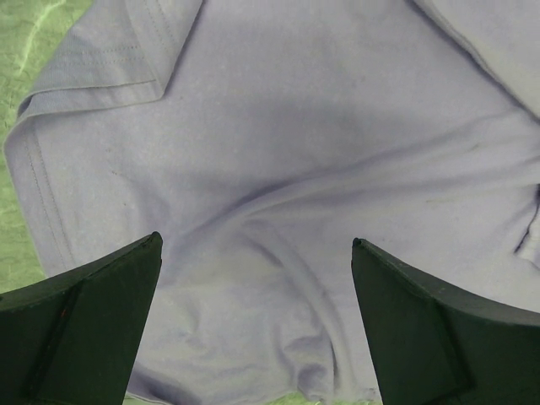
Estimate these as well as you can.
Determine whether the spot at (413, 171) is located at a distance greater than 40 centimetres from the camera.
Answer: no
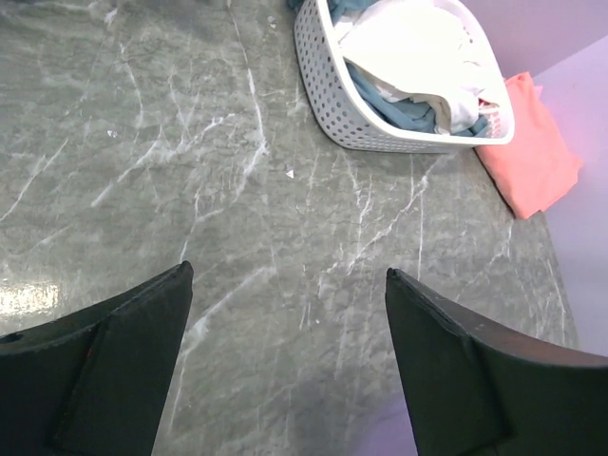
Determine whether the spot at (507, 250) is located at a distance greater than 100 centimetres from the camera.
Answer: no
